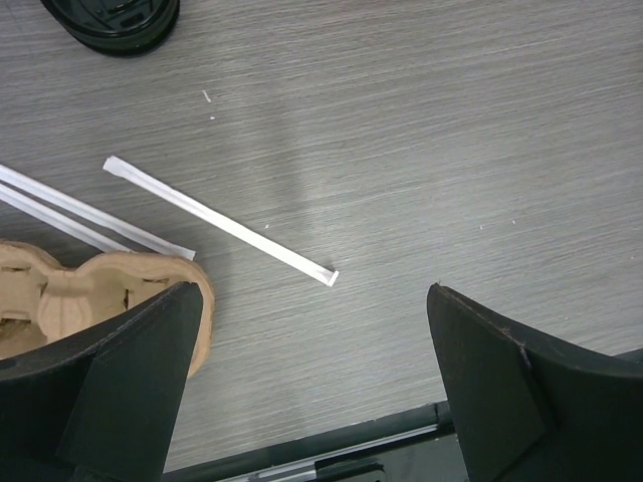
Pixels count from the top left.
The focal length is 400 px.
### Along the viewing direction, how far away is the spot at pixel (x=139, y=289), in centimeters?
31.8 cm

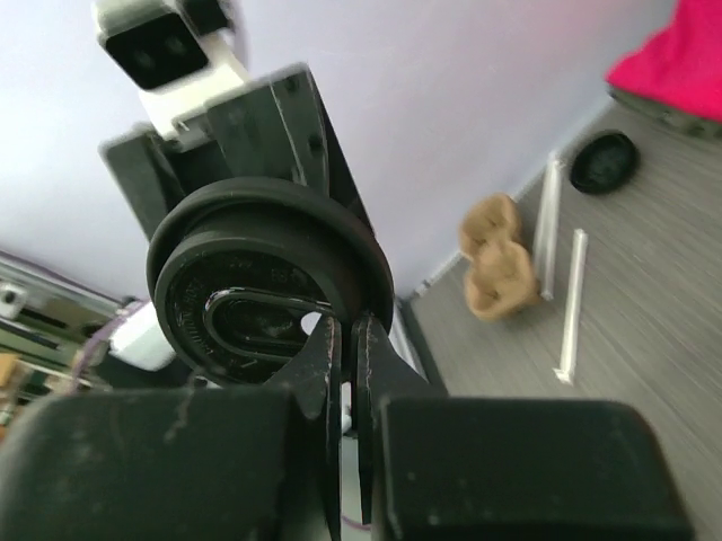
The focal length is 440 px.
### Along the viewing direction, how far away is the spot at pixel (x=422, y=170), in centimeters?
76.6 cm

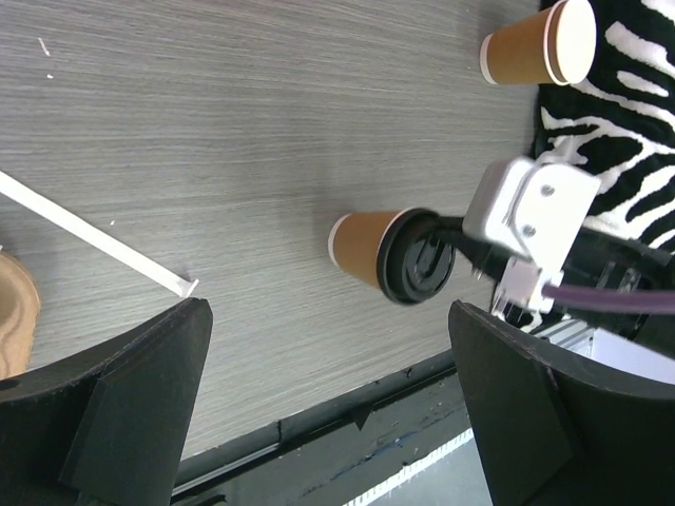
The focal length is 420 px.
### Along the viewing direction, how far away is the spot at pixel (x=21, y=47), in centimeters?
25.6 cm

